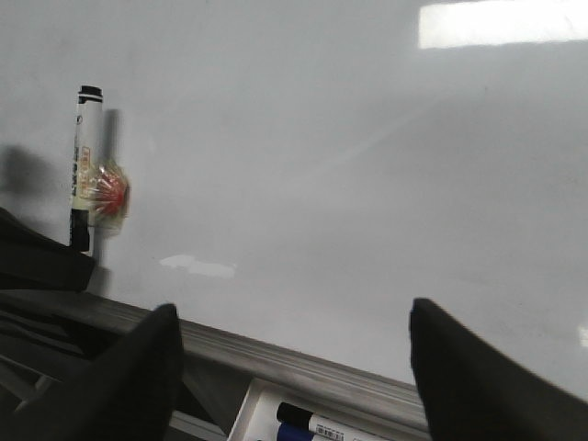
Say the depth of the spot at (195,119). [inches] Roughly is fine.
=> I'd say 12 in.
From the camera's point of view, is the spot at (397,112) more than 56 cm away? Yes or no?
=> no
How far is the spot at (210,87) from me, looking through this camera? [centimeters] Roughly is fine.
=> It's roughly 31 cm from the lens.
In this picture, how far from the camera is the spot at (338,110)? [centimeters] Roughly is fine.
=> 28 cm from the camera.
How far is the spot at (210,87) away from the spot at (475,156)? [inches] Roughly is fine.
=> That's roughly 7 in.
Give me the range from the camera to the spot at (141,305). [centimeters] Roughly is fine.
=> That's 32 cm.
